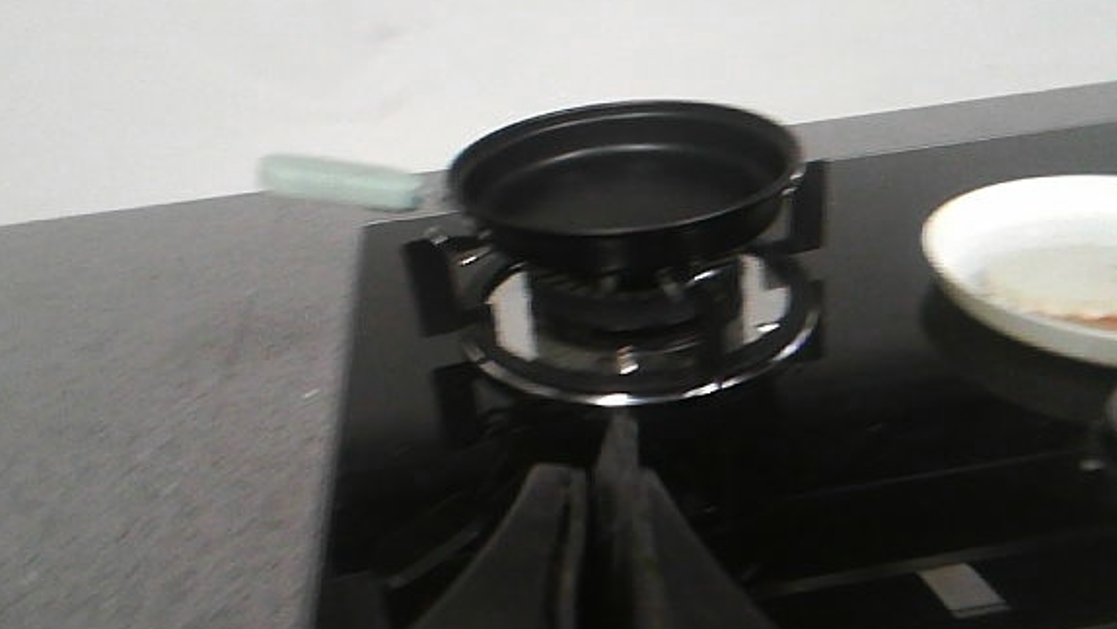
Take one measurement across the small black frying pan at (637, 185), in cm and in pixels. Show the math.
True size ≈ 15.4 cm
Edges: (452, 188), (791, 188)
Size in the image = 791 - 452 = 339 px
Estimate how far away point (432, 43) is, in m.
0.674
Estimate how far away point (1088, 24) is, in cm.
76.0
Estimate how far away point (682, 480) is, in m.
0.370
